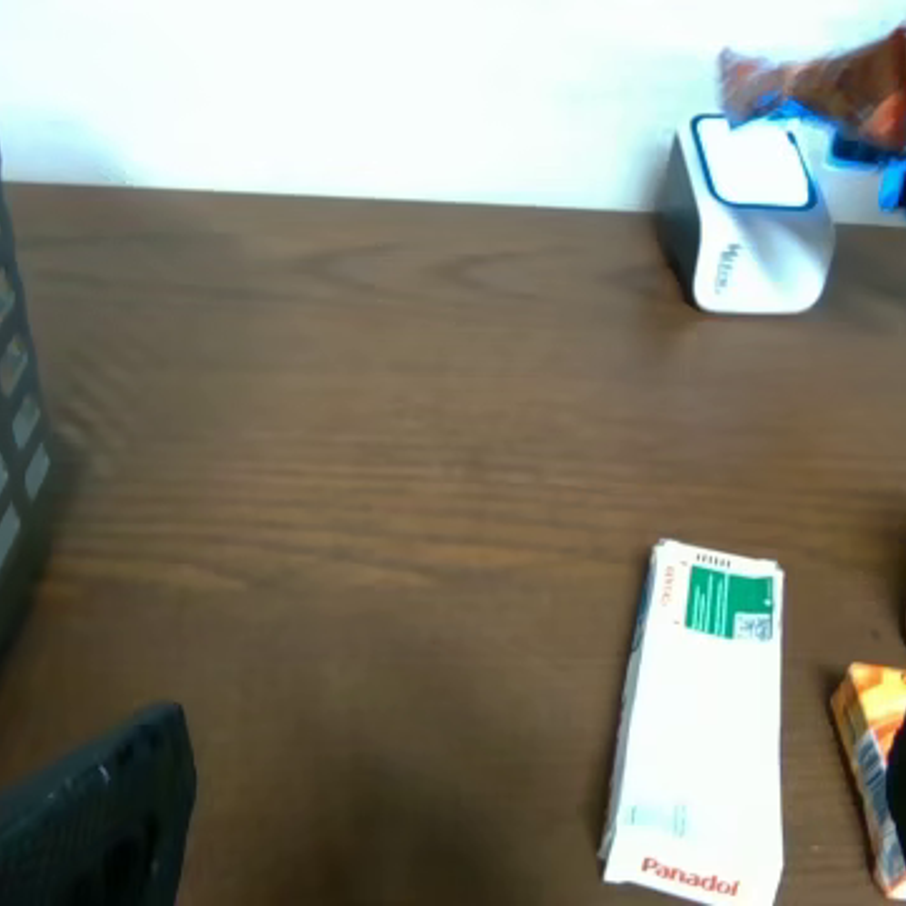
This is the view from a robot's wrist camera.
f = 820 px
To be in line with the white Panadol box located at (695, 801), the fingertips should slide 0.049m right.
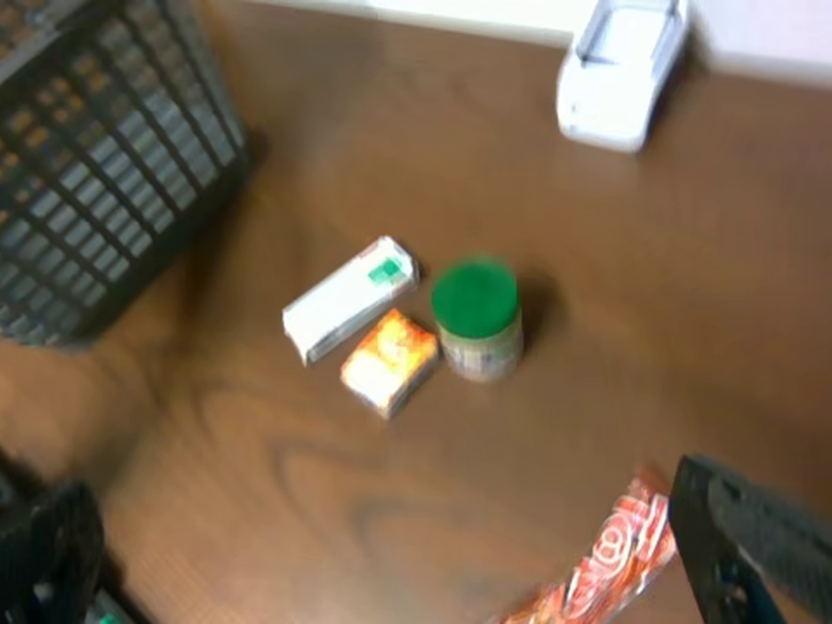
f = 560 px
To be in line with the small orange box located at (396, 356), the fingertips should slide 0.017m right.
